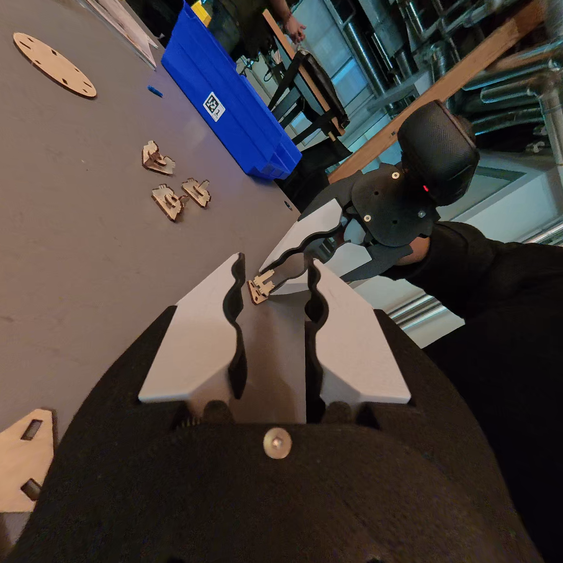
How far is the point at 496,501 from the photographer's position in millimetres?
45

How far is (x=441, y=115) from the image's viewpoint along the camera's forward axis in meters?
0.123

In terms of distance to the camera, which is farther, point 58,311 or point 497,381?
point 497,381

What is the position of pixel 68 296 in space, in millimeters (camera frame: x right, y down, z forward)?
(-102, 7, 114)

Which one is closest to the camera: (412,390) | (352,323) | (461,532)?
(461,532)

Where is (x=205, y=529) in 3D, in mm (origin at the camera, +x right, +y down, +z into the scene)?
(-13, 41, 39)

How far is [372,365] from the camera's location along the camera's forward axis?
71mm

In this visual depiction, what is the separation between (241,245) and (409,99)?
550.2 cm

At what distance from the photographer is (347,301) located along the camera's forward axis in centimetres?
9.7

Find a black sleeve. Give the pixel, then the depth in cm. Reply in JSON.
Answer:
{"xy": [476, 273], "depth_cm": 29.5}

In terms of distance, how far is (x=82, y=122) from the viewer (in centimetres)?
19.1

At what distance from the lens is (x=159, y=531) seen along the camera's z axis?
39 millimetres

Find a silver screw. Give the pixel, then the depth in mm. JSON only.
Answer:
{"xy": [276, 443], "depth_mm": 52}

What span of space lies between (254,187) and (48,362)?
1.470ft

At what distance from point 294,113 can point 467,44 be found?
246.0 centimetres

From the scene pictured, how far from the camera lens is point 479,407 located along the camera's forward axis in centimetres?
18.2

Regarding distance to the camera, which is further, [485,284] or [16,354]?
[485,284]

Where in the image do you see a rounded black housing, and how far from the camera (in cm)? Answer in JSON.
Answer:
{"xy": [436, 151], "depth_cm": 12.5}

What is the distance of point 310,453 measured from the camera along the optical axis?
0.049 meters

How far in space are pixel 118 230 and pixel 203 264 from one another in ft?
0.221
